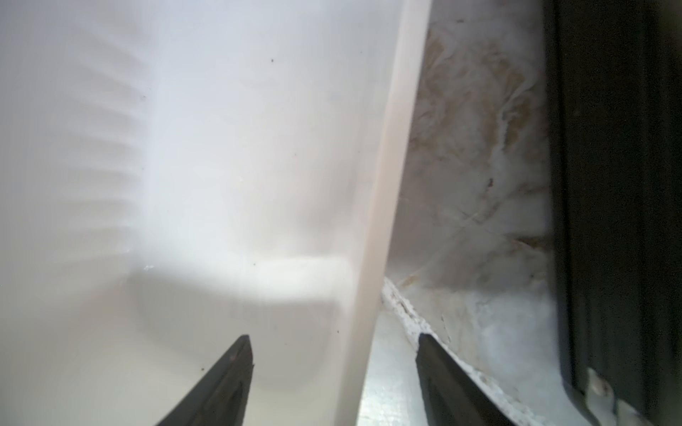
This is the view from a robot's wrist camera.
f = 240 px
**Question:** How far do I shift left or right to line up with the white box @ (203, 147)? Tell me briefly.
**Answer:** For the white box @ (203, 147): 7.5 cm to the left.

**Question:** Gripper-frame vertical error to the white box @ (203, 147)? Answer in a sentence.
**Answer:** The gripper's vertical error to the white box @ (203, 147), expressed in its own frame, is 5.9 cm up.

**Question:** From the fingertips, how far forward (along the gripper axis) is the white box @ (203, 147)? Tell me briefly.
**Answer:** About 7.1 cm, forward only.

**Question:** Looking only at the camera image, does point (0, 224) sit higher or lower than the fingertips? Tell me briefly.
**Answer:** Point (0, 224) is higher in the camera image.

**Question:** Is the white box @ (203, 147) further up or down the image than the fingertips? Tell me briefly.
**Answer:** The white box @ (203, 147) is further up in the image.

